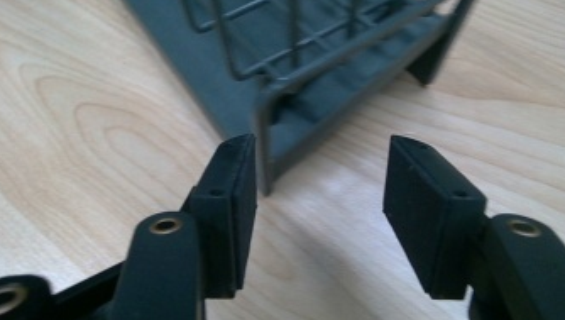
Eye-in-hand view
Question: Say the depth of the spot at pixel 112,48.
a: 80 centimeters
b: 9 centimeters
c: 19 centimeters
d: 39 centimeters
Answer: c

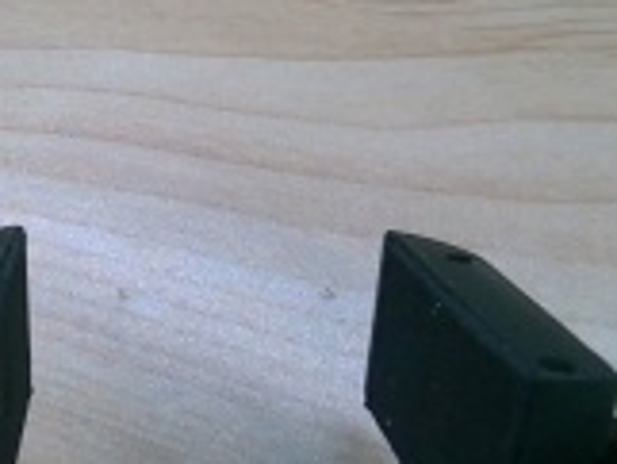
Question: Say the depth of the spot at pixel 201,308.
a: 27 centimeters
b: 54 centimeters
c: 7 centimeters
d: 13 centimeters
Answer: d

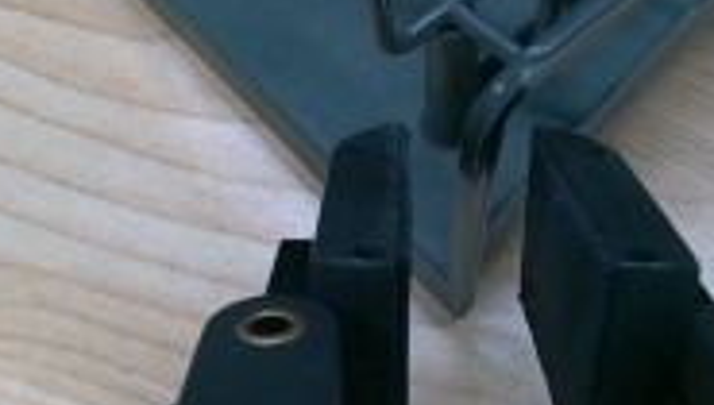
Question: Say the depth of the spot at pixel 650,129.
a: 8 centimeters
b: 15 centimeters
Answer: b

